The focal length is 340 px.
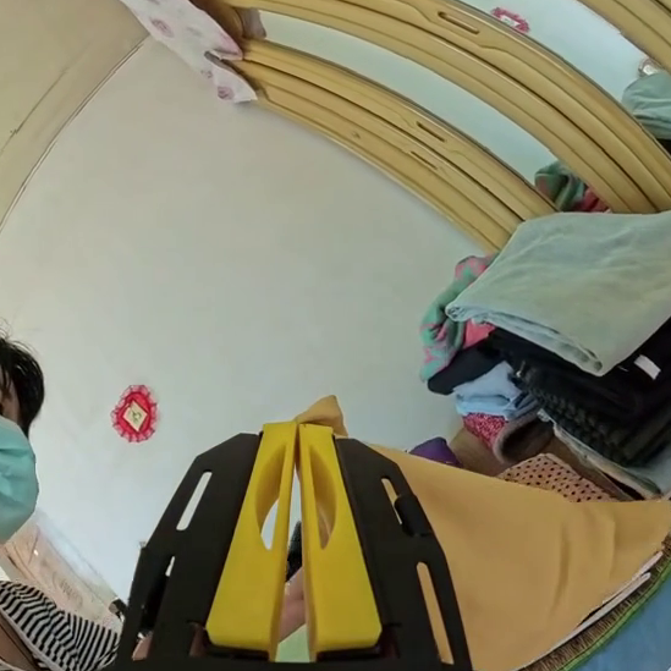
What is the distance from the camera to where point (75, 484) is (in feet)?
4.997

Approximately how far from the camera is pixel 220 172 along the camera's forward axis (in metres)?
1.586

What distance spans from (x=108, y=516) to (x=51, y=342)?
110.2cm

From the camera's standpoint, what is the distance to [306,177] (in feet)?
5.069

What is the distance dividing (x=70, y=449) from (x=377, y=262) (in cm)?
196.3

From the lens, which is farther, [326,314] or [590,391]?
[326,314]

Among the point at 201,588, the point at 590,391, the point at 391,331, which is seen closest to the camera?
the point at 201,588

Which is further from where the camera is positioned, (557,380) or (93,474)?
(93,474)

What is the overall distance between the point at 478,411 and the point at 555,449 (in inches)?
12.68

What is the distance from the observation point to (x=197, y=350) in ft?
4.976

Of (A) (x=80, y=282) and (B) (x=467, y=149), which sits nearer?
(B) (x=467, y=149)

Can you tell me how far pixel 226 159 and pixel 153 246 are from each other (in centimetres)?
56.2

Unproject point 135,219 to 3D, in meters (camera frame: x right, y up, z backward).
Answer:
(-1.016, 0.672, -1.610)

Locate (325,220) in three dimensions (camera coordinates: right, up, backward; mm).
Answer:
(-36, 514, -1522)

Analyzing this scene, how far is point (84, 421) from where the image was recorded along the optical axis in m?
1.553

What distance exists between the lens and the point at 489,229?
1.210 meters

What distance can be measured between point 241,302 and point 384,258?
65.2 cm

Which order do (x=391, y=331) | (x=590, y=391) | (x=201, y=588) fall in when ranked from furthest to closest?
(x=391, y=331) > (x=590, y=391) > (x=201, y=588)

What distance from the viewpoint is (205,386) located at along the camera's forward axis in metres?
1.495

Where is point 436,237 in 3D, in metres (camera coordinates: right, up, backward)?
(0.440, 0.438, -1.482)

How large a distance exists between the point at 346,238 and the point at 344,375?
0.595 meters

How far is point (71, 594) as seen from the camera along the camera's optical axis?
4.710ft

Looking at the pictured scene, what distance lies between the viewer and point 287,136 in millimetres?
1574
